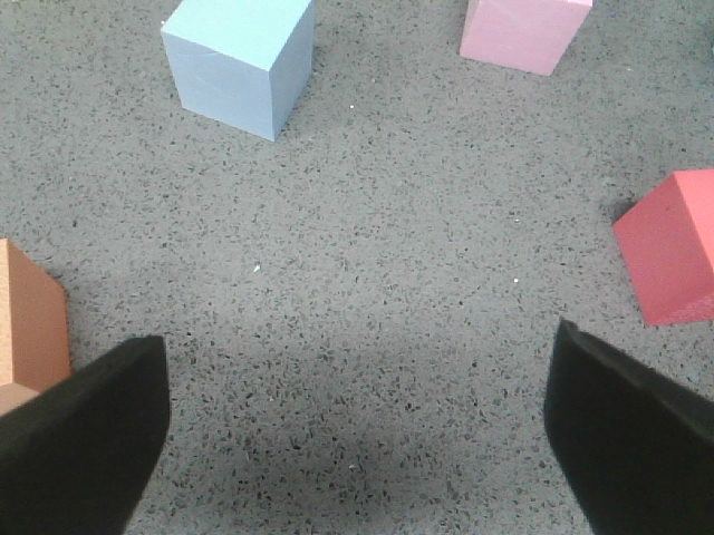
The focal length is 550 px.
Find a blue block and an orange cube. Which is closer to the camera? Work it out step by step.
Blue block: pixel (240, 61), depth ≈ 27.4 cm
Orange cube: pixel (28, 323), depth ≈ 22.4 cm
Compare the depths: 22.4 < 27.4
Closer to the camera: orange cube
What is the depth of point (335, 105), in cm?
34.3
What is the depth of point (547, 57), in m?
0.35
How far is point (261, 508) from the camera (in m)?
0.24
